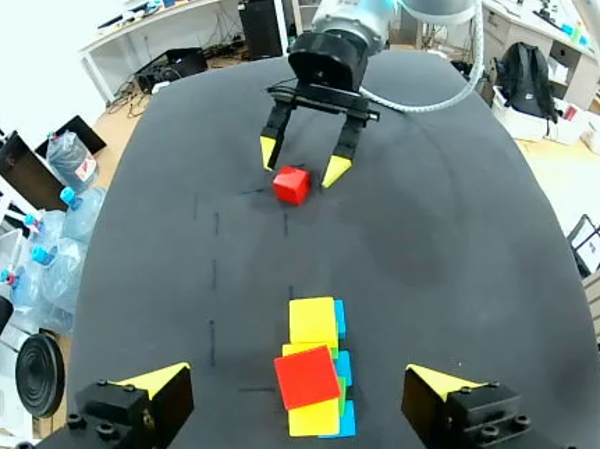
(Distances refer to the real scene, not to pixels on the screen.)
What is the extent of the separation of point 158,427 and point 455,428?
0.088 meters

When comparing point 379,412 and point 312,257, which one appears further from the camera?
point 312,257

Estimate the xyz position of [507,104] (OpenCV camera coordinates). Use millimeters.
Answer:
(1245, -776, 1347)

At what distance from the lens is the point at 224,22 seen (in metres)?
2.362

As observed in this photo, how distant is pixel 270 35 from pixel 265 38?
0.163ft

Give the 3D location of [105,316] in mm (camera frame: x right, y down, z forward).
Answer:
(-245, 107, 294)

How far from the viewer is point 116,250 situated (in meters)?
0.347

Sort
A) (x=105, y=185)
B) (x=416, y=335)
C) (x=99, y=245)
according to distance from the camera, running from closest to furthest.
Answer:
(x=416, y=335) < (x=99, y=245) < (x=105, y=185)

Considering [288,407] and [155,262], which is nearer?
[288,407]

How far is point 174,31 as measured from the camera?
7.729 ft

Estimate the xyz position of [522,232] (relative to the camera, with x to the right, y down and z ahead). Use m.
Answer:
(0.285, 0.000, 0.297)

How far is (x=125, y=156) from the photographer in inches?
18.23

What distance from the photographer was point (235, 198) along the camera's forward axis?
0.367 m

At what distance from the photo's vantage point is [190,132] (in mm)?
466

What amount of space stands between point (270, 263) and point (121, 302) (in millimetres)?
195

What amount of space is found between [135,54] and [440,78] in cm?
327.3

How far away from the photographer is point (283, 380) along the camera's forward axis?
14.1 centimetres

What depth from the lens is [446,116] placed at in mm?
425

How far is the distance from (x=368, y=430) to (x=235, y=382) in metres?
0.132

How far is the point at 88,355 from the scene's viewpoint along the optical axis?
10.50 inches

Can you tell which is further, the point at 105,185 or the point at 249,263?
the point at 105,185

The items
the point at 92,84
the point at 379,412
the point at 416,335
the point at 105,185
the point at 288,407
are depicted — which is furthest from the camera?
the point at 92,84

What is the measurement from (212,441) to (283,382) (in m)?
0.156
